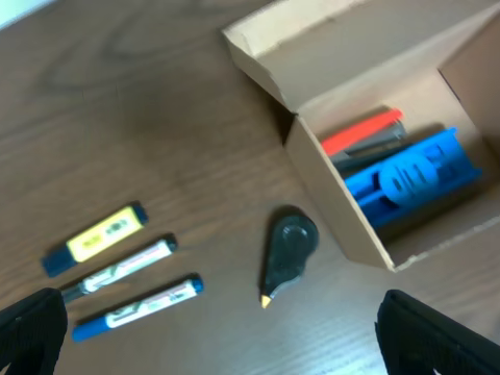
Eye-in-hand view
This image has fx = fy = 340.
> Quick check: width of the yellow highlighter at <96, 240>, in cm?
2.8 centimeters
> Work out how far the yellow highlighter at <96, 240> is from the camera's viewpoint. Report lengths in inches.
13.6 inches
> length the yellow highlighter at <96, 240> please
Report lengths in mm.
116 millimeters
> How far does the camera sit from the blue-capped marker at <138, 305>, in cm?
33.3 centimeters
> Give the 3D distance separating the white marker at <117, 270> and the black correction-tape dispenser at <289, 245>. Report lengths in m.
0.173 meters
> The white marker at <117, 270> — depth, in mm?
340 millimeters
